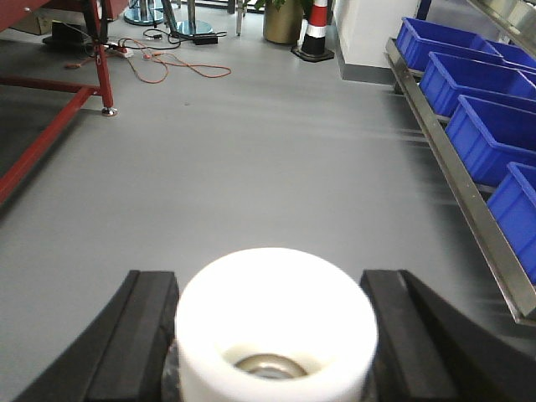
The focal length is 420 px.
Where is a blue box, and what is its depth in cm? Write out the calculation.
Position in the image: (425, 41)
Edge pixels: (396, 39), (489, 62)
Span in pixels = √((489 − 396)² + (62 − 39)²) = 96 px
True span ≈ 49.8 cm
Depth = focal length × true span / span in pixels = 420 × 49.8 / 96 = 217.9 cm
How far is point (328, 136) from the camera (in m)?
2.256
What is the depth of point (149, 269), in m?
1.495
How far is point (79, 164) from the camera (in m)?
1.886
